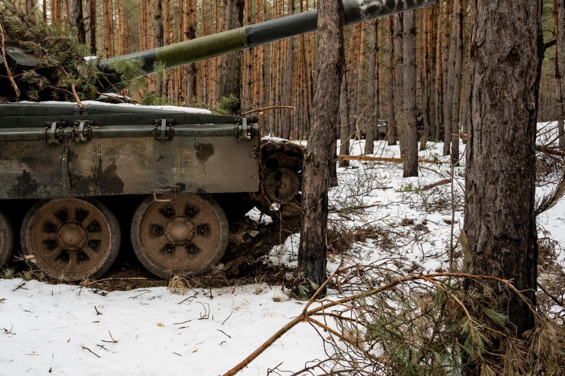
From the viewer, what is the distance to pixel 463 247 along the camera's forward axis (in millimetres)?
2501

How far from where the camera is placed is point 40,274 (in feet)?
14.7

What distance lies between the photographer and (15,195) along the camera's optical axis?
4.37 metres

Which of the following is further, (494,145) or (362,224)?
(362,224)

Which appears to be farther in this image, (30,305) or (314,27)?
(314,27)

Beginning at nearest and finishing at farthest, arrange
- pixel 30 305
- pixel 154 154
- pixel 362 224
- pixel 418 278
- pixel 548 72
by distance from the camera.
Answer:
pixel 418 278
pixel 30 305
pixel 154 154
pixel 362 224
pixel 548 72

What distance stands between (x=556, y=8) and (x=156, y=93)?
30.0 feet

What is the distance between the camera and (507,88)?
7.66 ft

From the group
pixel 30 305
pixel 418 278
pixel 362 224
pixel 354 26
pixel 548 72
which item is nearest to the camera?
pixel 418 278

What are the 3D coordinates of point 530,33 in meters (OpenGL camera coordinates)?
(1.07, 0.68, -2.34)

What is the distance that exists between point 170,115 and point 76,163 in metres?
0.99

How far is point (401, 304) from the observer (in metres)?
2.23

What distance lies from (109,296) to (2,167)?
158cm

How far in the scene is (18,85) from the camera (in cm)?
476

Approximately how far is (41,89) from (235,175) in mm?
2159

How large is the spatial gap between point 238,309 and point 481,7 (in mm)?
2791

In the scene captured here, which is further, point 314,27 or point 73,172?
point 314,27

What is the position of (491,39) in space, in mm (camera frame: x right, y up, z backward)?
(919, 667, -2362)

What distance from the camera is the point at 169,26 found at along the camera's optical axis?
1973 cm

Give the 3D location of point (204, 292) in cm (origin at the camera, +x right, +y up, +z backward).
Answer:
(-73, -97, -453)

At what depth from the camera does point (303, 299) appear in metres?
4.32

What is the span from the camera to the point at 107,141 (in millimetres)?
4475

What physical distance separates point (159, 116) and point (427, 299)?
10.5 ft
